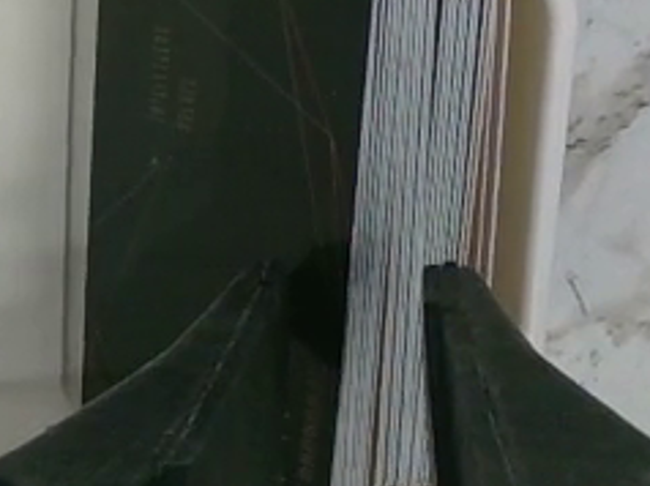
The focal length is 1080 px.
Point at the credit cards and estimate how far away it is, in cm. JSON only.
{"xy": [446, 170], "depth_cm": 15.9}
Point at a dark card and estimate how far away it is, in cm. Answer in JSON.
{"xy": [208, 170], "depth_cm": 16.1}
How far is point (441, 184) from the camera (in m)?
0.159
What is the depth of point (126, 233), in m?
0.177
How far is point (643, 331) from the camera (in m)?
0.261
